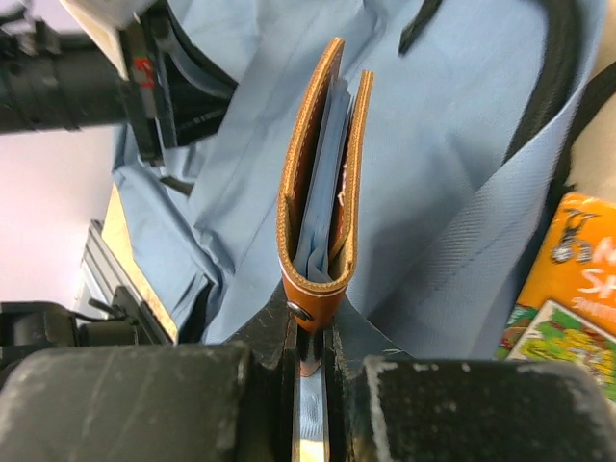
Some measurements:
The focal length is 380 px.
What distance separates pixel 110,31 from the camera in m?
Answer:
Pixel 110,31 sits 0.193 m from the camera.
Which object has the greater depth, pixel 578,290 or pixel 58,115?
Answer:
As for pixel 578,290 and pixel 58,115, the farther away is pixel 58,115.
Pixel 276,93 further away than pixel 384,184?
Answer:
Yes.
